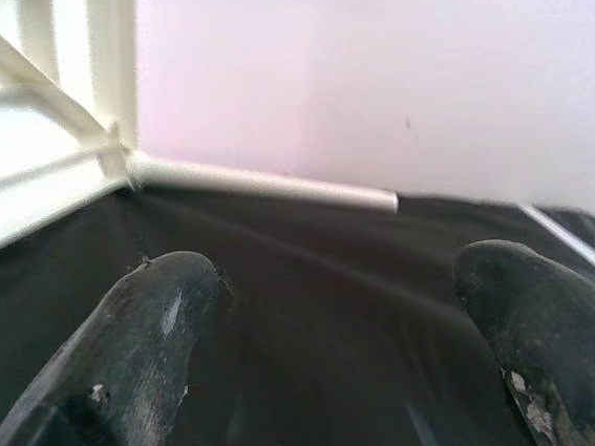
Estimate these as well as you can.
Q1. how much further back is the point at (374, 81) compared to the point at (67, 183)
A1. By about 18.0 cm.

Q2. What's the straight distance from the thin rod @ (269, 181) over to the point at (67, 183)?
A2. About 24.0 cm, straight-line.

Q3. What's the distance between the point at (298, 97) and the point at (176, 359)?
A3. It's about 59.5 cm.

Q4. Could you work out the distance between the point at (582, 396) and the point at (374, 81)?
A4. Roughly 60.7 cm.

